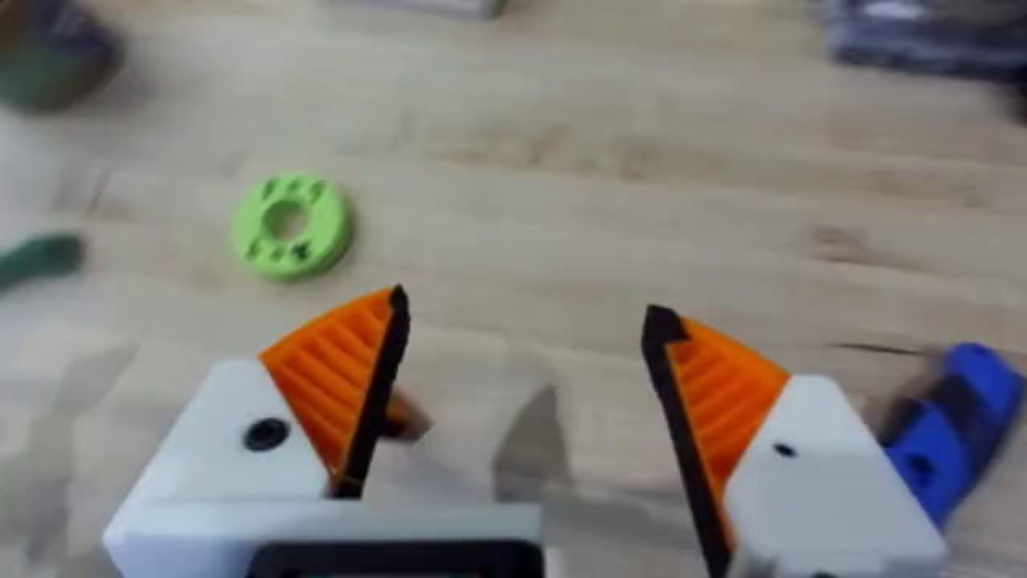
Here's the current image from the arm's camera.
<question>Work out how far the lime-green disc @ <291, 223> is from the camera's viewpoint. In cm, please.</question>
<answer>About 45.8 cm.</answer>
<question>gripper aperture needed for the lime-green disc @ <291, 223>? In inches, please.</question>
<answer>I'd put it at 3.5 in.</answer>
